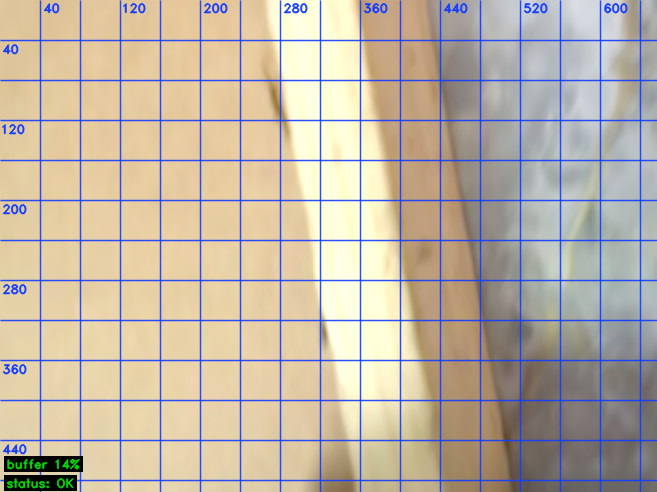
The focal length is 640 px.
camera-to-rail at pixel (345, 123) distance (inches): 3
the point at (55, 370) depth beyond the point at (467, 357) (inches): 2
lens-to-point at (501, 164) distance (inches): 4
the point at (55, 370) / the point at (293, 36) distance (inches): 3
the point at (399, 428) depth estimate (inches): 3
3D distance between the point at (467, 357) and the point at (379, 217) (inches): 1
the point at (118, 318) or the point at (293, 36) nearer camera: point at (293, 36)
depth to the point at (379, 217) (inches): 3
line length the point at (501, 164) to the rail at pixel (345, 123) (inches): 1
